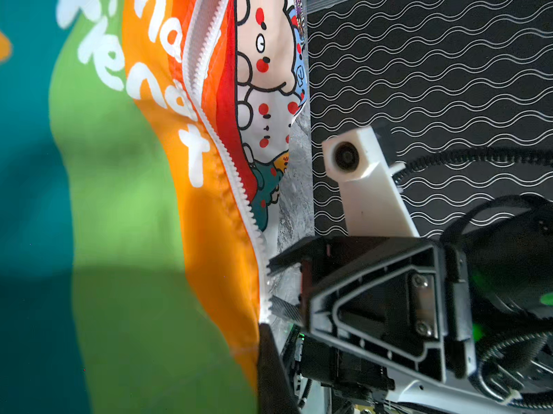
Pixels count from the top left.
Input: How far back from the lens is the spot at 475,256 (centimetres)? Number only.
Output: 18.4
Input: camera to the spot at 372,175 distance pls
(Unit: centimetres) Number only.
Output: 16.5
Input: Find the difference in distance from the camera, the spot at 201,100 versus the spot at 169,128. (Unit: centimetres) Number only.
Output: 5.3
Input: What's the camera depth reading for the spot at 130,129 (centimetres)? Number only.
Output: 8.8
Input: which of the spot at 270,59 and the spot at 429,148 does the camera see from farther away
Output: spot at 429,148
Input: distance from the spot at 169,128 to the spot at 201,100 (centimetres)? Number only.
Output: 6.4
